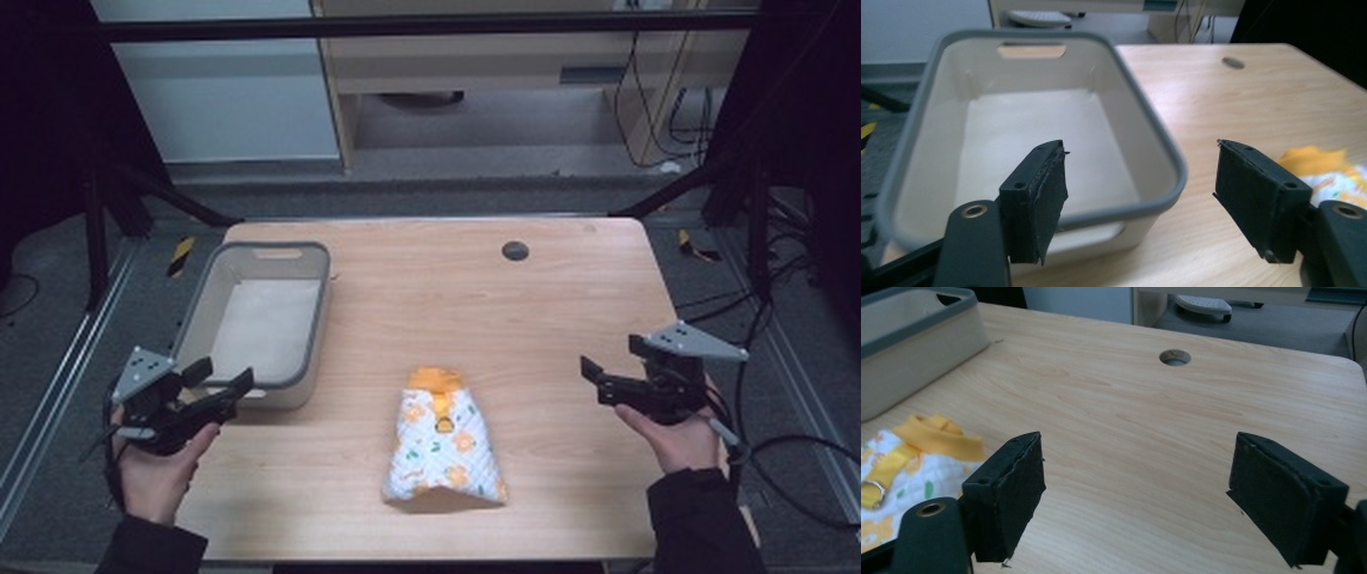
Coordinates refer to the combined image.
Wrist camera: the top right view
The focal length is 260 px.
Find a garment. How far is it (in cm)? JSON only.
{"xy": [1326, 170], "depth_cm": 24.9}
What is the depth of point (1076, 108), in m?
0.365
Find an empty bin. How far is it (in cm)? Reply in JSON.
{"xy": [1159, 138], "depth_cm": 22.0}
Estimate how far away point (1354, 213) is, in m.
0.060
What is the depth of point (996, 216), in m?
0.062
